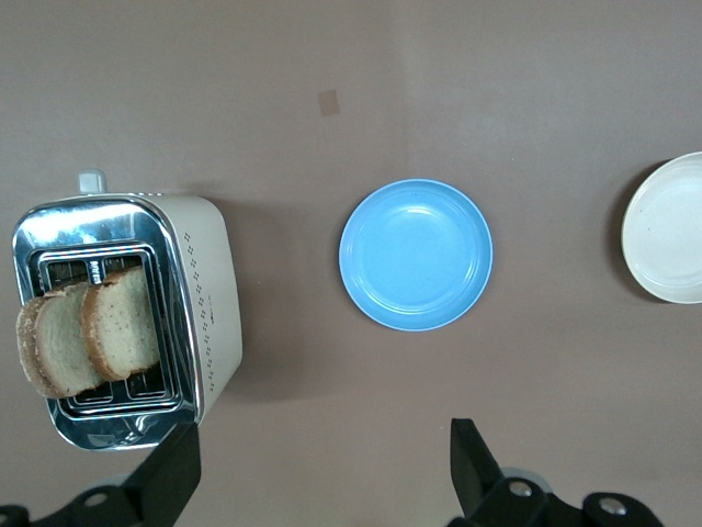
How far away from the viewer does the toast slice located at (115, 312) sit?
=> Approx. 38.0 cm.
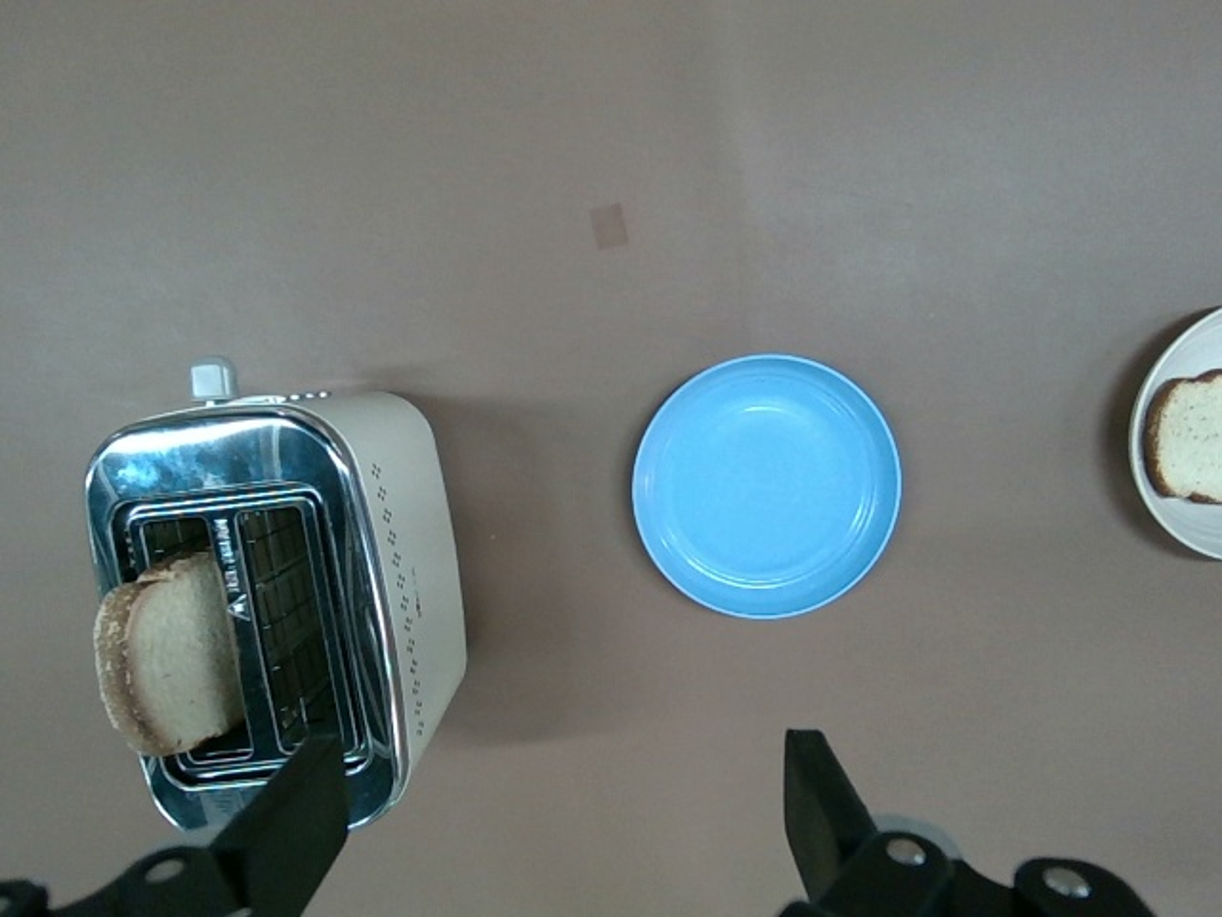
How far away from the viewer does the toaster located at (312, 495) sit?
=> Approx. 38.9 cm.
